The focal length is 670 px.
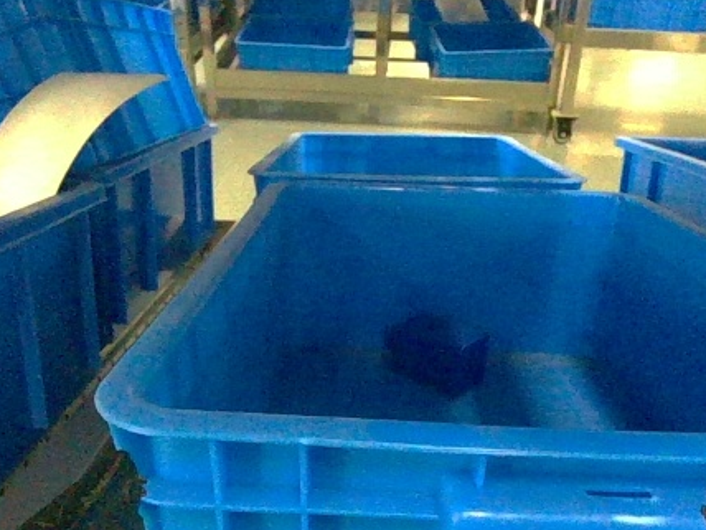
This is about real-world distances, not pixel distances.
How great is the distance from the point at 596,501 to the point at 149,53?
2.607 feet

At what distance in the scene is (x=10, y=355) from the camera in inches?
16.94

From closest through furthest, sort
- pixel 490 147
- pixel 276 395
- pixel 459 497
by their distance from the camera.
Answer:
pixel 459 497, pixel 276 395, pixel 490 147

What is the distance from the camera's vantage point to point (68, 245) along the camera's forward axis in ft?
1.677

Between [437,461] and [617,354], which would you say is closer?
[437,461]

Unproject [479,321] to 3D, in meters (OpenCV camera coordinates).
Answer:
(0.116, 0.052, 0.609)

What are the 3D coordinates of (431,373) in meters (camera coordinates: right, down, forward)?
(0.065, 0.092, 0.551)

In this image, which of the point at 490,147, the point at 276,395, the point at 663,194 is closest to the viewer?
the point at 276,395

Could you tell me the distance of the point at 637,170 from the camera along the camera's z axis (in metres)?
0.934

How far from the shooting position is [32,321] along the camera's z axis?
0.444 m

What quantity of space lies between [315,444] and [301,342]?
433 millimetres

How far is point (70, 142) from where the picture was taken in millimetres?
520

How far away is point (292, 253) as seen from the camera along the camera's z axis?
58.7 centimetres

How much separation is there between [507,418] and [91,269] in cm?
35.4

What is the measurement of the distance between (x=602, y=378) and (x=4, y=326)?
0.464m

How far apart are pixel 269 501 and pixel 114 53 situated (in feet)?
2.093

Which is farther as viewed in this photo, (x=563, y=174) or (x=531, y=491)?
(x=563, y=174)

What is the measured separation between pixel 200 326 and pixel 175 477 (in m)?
0.097

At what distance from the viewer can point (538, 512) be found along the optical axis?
0.180 m

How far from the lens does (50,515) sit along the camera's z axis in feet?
0.266

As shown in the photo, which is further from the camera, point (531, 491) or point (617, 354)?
point (617, 354)

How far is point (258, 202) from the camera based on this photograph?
1.700ft

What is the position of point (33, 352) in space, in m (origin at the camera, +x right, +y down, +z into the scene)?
(-0.215, 0.059, 0.450)
